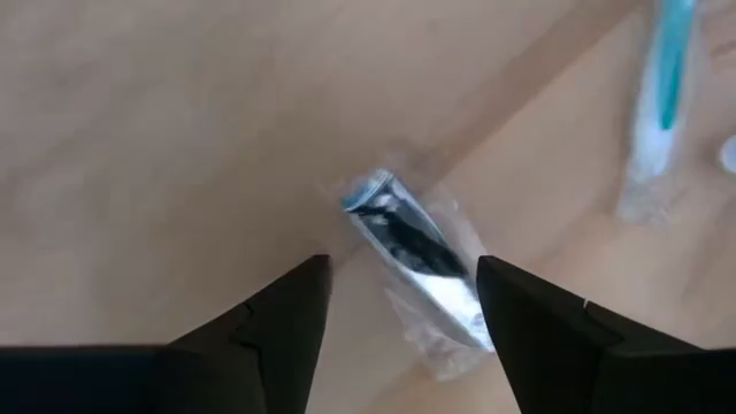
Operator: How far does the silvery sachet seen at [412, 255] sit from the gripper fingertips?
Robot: 7 millimeters
